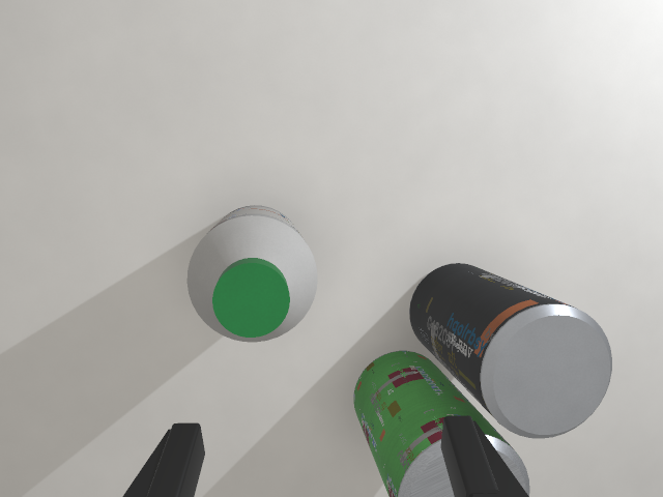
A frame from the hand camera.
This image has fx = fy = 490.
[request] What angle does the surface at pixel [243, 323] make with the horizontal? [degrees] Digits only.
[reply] 0
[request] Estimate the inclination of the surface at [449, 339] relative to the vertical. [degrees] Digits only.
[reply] 0
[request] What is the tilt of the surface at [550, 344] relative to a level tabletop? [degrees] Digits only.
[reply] 0
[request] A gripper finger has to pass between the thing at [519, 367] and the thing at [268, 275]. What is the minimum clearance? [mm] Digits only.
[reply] 79
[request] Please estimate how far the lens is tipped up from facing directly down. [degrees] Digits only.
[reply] 11
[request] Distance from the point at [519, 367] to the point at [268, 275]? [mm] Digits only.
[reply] 123
